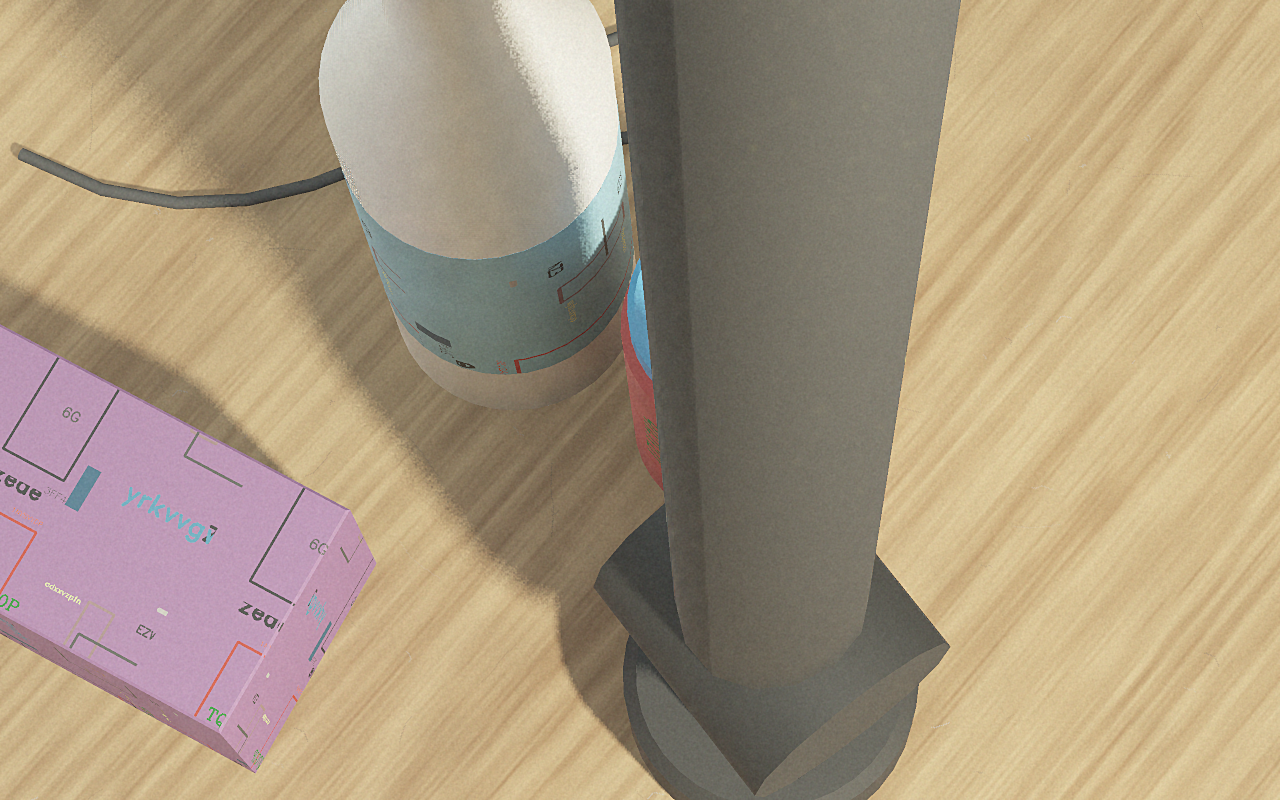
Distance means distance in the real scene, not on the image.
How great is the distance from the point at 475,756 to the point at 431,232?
20.1 centimetres

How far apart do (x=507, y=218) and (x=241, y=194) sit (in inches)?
8.32

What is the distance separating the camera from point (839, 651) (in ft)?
2.809

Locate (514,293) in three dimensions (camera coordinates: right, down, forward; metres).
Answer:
(-0.034, -0.029, 0.927)

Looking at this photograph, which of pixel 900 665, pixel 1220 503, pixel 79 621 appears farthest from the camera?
pixel 1220 503

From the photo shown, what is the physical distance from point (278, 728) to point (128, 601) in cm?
7.8

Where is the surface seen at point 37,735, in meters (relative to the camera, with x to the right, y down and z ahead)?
(-0.182, 0.101, 1.018)

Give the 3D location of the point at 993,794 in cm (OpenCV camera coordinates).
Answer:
(10.5, 11.7, 100.3)

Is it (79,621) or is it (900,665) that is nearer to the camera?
(900,665)

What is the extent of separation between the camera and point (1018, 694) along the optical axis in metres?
1.010

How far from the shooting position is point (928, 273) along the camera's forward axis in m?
1.047

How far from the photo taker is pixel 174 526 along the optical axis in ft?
3.154

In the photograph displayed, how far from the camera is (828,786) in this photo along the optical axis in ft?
3.182

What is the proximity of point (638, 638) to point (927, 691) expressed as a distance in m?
0.143

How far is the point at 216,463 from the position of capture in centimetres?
96.6

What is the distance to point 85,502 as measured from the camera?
96.4 cm

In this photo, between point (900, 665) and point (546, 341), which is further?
point (546, 341)

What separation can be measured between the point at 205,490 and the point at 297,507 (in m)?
0.027

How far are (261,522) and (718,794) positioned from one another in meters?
0.152

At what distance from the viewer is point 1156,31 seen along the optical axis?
41.97 inches

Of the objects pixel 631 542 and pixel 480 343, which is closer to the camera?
pixel 631 542

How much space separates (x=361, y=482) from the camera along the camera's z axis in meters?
1.035

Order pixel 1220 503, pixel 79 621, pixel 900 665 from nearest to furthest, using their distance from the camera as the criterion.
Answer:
pixel 900 665
pixel 79 621
pixel 1220 503
